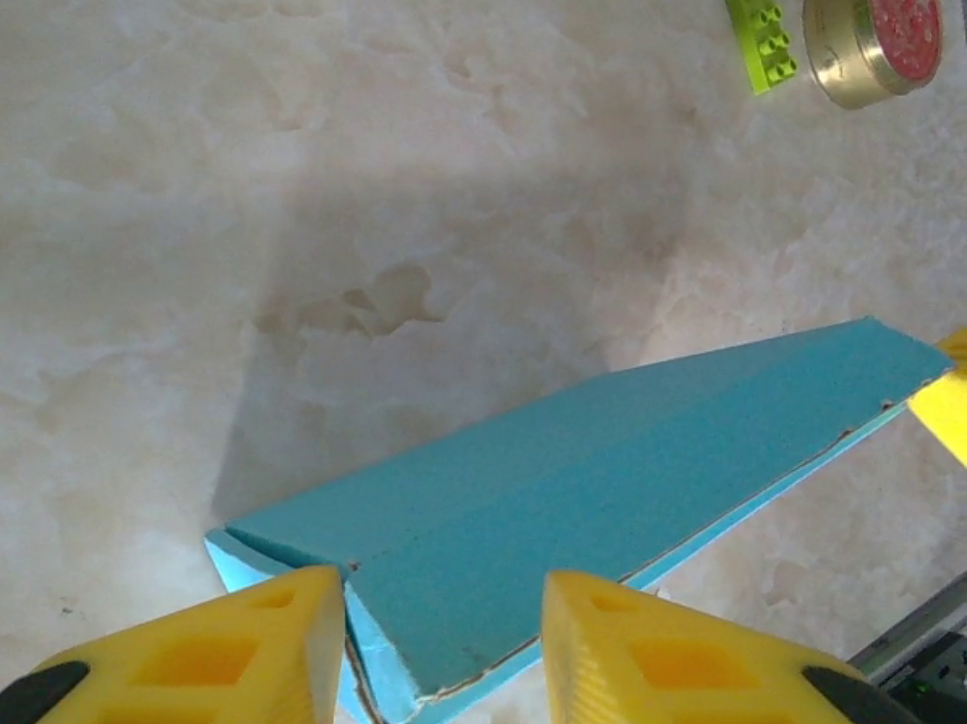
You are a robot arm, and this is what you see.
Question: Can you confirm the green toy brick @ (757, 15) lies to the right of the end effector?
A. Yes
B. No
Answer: A. Yes

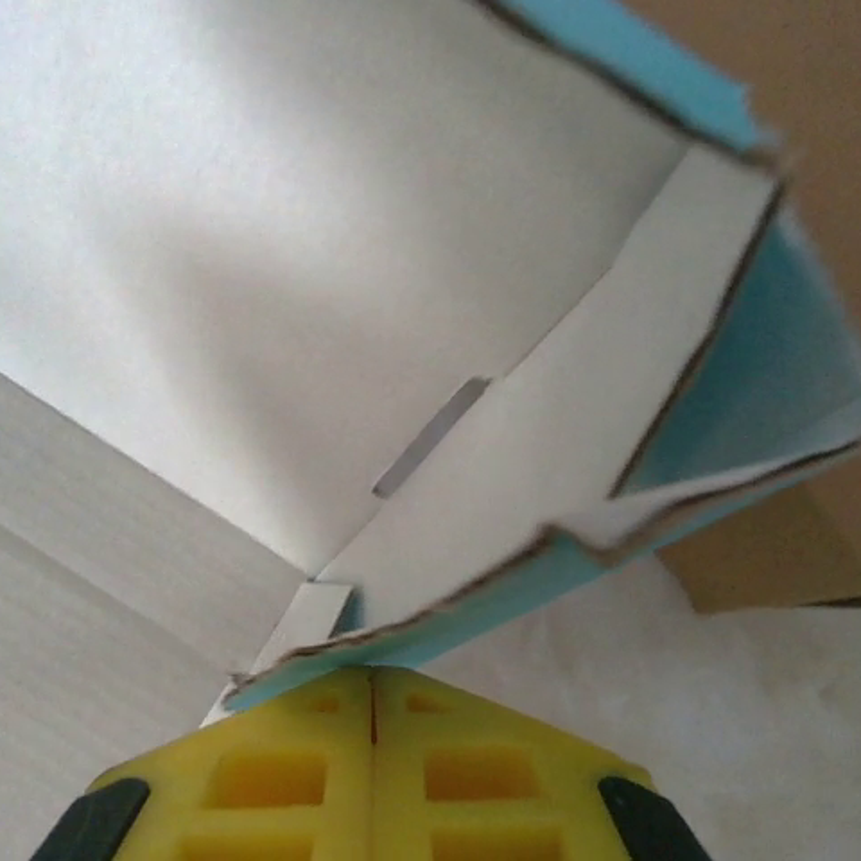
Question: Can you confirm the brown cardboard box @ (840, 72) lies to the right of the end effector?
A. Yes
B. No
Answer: A. Yes

